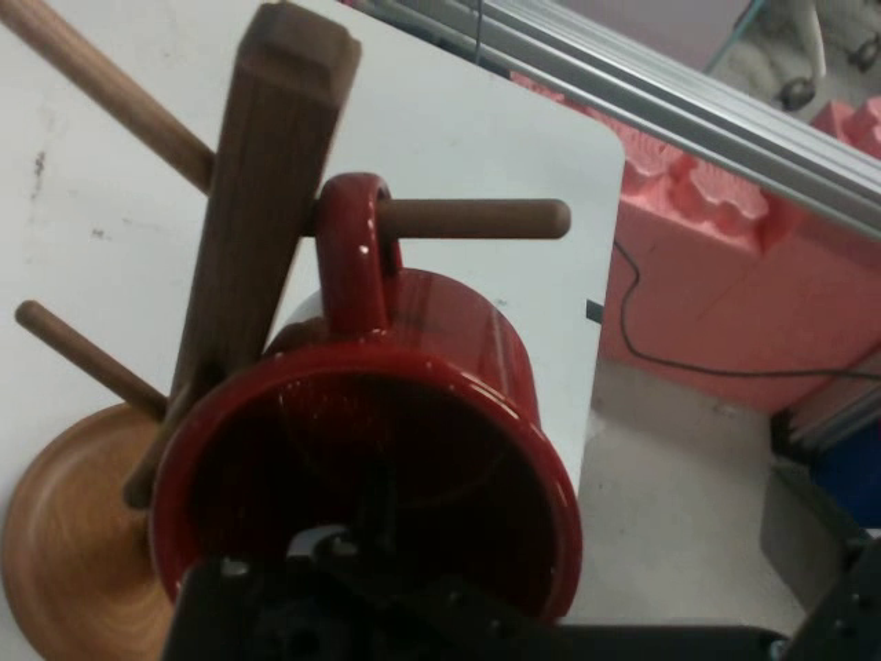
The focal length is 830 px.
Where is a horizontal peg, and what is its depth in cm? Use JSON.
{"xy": [481, 219], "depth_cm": 18.9}
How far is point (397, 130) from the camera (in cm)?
62.7
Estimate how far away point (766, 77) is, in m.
2.087
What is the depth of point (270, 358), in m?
0.178
